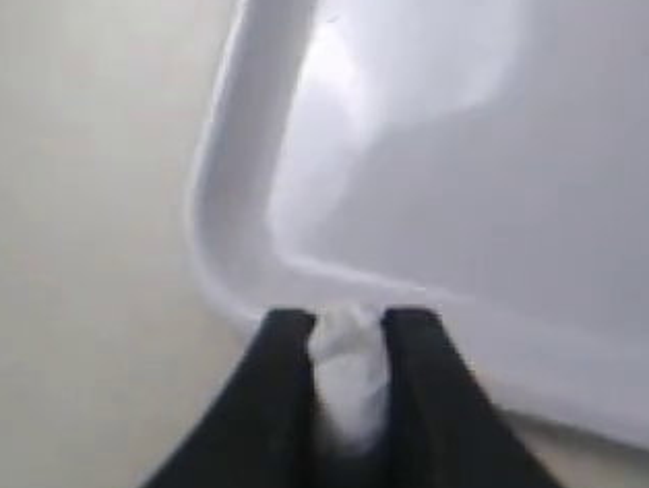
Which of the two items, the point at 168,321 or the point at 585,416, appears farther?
the point at 168,321

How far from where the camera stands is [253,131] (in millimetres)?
252

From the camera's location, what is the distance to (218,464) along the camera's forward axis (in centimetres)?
8.6

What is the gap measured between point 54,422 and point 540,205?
13.2 cm

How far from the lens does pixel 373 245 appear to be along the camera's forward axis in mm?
235

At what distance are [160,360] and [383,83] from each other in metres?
0.086

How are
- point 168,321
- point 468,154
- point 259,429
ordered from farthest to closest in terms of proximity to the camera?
1. point 168,321
2. point 468,154
3. point 259,429

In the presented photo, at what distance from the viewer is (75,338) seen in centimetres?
26.6

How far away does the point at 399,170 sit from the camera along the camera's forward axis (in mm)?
235

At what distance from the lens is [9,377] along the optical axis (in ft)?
0.895

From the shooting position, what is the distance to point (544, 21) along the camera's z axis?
0.224m

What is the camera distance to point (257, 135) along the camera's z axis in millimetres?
252

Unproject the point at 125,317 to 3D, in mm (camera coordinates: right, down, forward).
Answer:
(-50, 18, 261)

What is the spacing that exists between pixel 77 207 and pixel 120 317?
3.3 cm

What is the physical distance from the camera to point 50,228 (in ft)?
0.903

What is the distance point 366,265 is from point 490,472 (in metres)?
0.151

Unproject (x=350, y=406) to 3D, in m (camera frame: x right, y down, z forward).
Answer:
(0.003, 0.016, 0.103)

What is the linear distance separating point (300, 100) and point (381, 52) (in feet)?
0.077

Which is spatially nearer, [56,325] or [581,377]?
[581,377]

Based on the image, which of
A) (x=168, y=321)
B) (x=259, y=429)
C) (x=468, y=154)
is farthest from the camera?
(x=168, y=321)

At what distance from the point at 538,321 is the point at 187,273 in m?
0.088

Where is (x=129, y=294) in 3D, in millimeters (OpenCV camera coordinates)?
(-49, 12, 261)

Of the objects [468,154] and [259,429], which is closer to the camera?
[259,429]
